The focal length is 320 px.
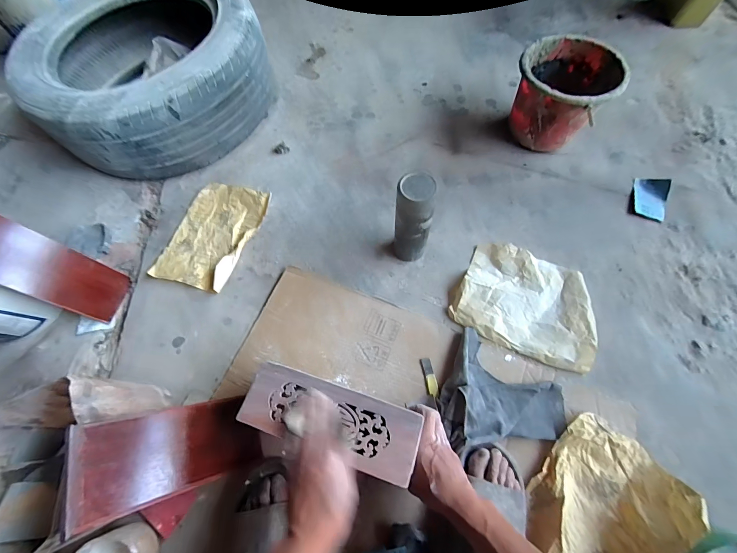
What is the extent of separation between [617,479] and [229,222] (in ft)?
2.893

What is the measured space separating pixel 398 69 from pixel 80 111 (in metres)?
0.778

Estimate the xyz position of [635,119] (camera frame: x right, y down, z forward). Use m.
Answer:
(0.683, -0.401, 0.807)

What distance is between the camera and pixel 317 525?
1.155 ft

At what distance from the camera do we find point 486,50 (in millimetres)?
943

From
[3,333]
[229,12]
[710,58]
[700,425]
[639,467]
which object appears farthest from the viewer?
[710,58]

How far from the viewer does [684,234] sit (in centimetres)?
68.2

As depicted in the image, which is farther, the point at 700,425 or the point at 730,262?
the point at 730,262

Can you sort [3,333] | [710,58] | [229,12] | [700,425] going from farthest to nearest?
[710,58]
[229,12]
[3,333]
[700,425]

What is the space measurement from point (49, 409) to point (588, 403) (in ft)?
2.952

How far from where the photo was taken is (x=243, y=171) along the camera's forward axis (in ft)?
2.663

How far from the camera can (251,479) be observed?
51.7 centimetres

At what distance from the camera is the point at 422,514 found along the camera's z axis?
1.641 feet

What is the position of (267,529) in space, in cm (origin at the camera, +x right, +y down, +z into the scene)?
(-14.5, 36.1, 45.0)

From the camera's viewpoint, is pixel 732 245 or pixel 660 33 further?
pixel 660 33

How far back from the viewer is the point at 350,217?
2.411 ft

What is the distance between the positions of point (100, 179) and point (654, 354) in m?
1.335

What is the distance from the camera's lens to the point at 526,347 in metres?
0.601

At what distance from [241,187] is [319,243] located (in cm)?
25.4

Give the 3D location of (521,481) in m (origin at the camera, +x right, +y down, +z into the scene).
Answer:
(0.242, 0.323, 0.497)

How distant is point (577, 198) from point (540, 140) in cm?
16.7

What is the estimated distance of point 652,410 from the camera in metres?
0.556

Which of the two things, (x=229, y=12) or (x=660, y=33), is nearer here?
(x=229, y=12)
